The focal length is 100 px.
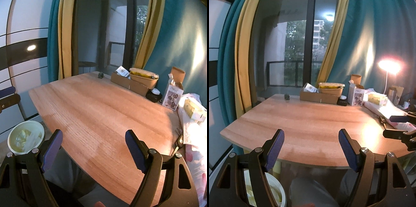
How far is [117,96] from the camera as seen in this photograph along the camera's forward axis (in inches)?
18.87

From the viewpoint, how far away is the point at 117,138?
265mm

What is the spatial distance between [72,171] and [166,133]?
41.1cm

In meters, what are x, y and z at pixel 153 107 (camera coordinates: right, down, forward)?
(0.243, 0.019, 0.433)

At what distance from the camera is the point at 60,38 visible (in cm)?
63.6

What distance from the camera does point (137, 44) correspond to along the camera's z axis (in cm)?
57.8

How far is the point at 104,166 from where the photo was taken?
191 millimetres

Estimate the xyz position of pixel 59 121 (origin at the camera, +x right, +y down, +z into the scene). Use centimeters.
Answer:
(-14.2, 5.9, 28.9)

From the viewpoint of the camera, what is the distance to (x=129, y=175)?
173 mm

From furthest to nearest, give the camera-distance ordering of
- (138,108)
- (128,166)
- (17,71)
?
(17,71), (138,108), (128,166)

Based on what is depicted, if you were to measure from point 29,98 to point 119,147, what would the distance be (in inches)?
46.03

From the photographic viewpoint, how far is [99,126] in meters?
0.299

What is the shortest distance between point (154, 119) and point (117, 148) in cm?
21.6

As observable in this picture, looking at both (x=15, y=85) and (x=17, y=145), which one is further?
(x=15, y=85)

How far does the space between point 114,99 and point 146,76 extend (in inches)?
8.61

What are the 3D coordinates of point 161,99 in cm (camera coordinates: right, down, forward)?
(34.4, -2.8, 51.2)

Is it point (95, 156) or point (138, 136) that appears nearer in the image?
point (95, 156)

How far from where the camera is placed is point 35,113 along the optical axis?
1069mm

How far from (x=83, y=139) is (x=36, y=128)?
1.145 ft

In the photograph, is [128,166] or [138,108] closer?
[128,166]

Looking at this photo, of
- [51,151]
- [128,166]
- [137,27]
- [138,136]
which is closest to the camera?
[51,151]

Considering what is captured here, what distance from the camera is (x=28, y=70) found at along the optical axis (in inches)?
31.10

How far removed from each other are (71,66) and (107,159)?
2.661 feet
